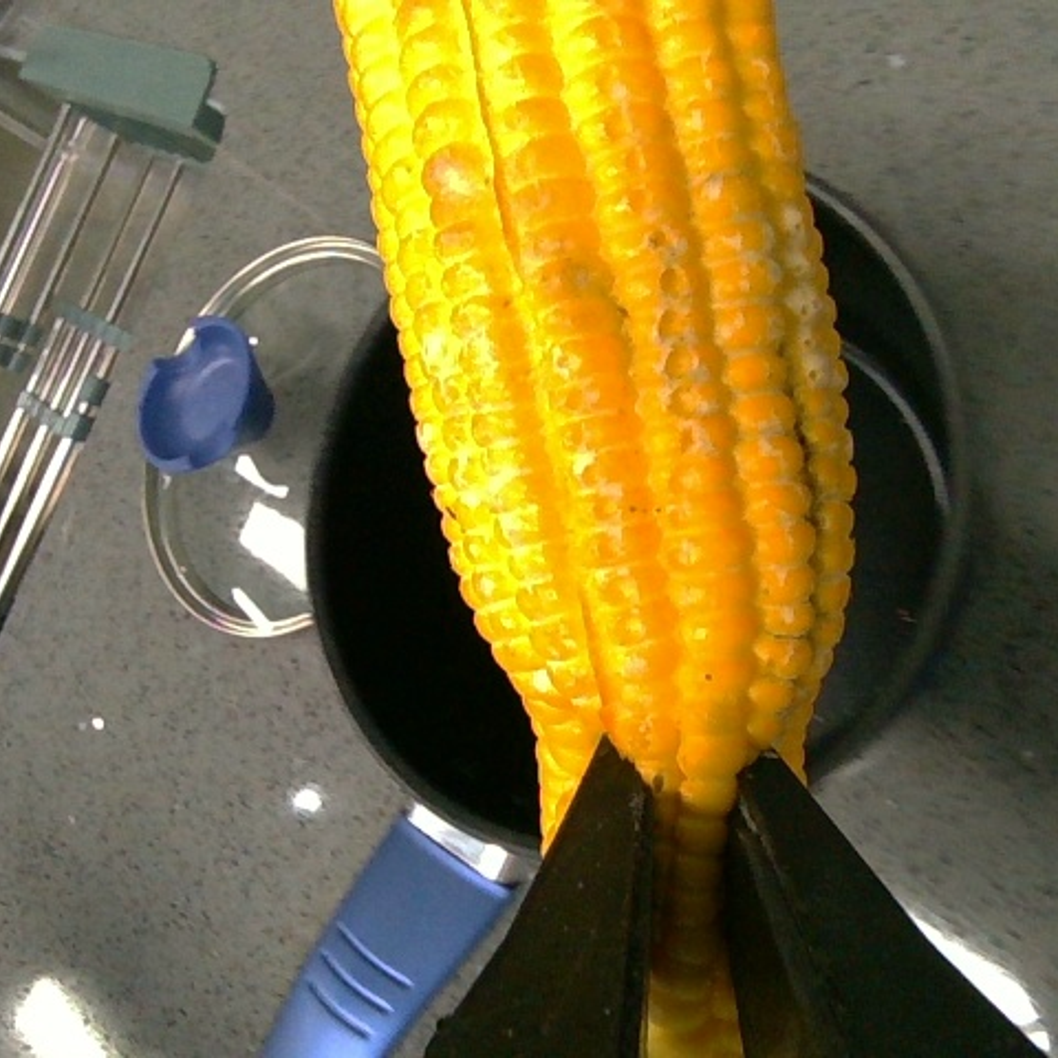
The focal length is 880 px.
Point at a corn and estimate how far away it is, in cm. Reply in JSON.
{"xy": [613, 314], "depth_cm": 8.6}
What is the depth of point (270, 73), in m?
0.43
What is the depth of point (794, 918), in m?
0.07
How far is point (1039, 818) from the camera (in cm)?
22.8
